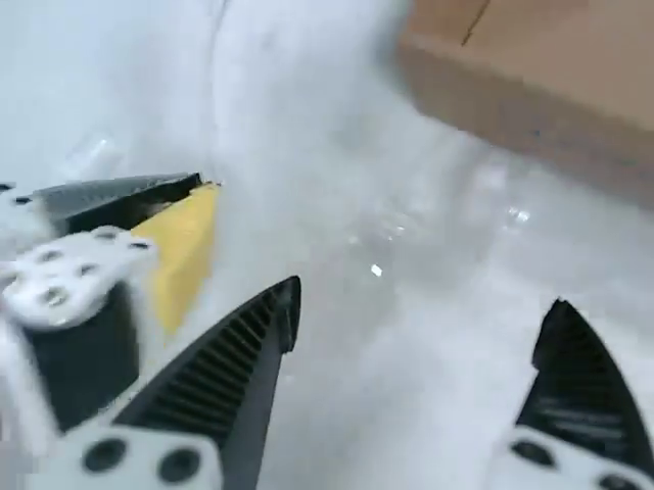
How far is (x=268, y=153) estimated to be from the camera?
22.2cm

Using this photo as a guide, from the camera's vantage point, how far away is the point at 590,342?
105mm

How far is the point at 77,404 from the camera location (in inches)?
4.21

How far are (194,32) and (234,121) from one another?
0.065 meters

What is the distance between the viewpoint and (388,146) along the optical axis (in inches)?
7.88

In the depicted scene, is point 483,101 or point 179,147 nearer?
point 483,101

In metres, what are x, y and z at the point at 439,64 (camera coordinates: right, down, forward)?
(0.032, -0.055, 0.140)

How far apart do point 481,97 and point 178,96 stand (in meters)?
0.171

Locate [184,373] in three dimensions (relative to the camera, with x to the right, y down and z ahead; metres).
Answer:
(-0.031, 0.026, 0.094)

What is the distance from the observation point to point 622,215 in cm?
16.3

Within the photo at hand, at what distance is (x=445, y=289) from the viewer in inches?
7.07

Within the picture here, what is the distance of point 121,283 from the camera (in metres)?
0.112

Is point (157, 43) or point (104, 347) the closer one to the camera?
point (104, 347)

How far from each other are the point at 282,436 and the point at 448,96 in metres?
0.147

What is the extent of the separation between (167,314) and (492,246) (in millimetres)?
119

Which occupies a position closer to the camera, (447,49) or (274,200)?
(447,49)

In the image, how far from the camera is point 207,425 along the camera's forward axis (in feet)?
0.279
